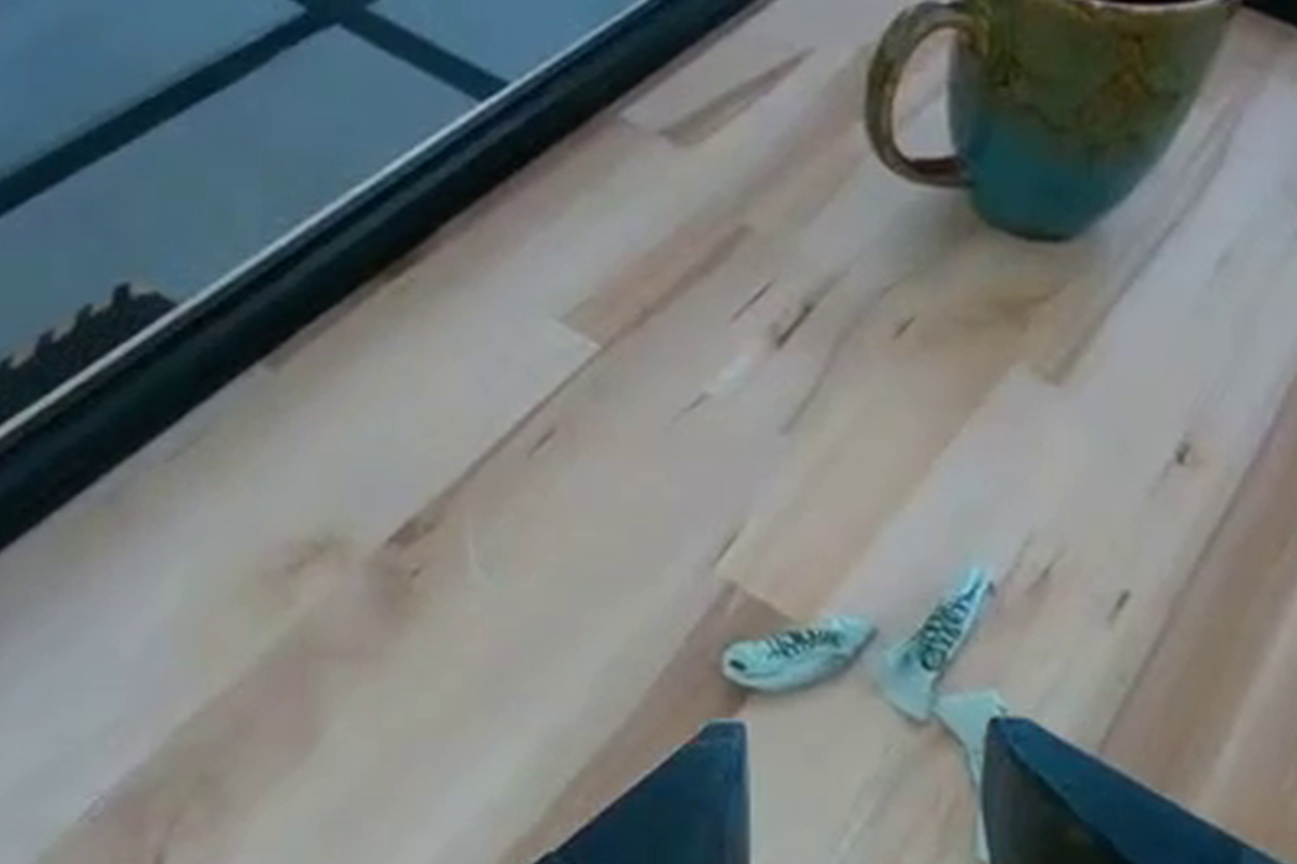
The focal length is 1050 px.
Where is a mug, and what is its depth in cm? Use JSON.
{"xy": [1075, 69], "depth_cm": 36.8}
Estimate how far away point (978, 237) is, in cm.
45.3
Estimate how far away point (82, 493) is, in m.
0.352
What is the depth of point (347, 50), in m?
2.028
